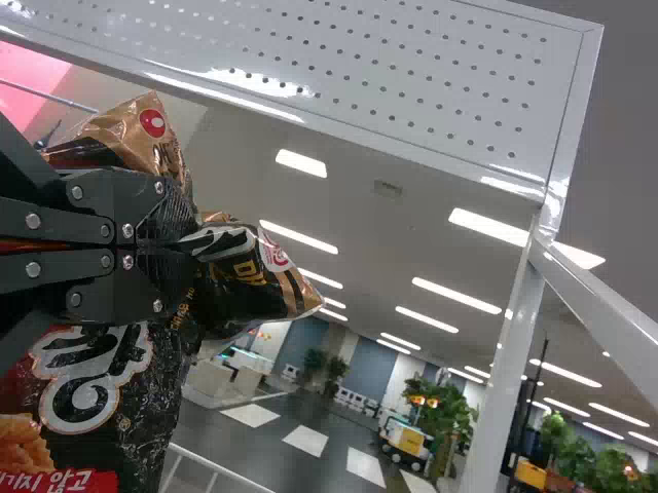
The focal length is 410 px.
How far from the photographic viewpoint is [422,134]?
1.037 ft

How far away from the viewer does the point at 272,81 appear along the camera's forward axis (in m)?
0.341

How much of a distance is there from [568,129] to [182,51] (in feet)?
1.083

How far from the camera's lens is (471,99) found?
0.327 m

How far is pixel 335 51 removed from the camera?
34.9 centimetres

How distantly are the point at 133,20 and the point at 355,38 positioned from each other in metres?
0.208

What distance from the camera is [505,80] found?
333 mm

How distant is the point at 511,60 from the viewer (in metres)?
0.341

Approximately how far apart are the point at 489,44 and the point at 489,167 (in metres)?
0.124

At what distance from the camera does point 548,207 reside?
0.948 ft

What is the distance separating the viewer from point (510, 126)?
12.45 inches

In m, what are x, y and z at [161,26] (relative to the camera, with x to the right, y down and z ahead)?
(-0.158, -0.201, 0.369)

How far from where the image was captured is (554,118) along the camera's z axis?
0.318m

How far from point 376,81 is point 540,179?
151 mm

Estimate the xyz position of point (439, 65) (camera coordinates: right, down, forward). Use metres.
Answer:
(0.090, -0.152, 0.341)

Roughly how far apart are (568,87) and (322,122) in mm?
203

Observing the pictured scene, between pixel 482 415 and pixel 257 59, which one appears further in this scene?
pixel 257 59

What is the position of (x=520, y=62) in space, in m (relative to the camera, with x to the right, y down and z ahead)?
(0.158, -0.154, 0.340)

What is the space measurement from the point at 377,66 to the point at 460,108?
0.079m

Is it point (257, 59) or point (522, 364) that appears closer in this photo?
point (522, 364)
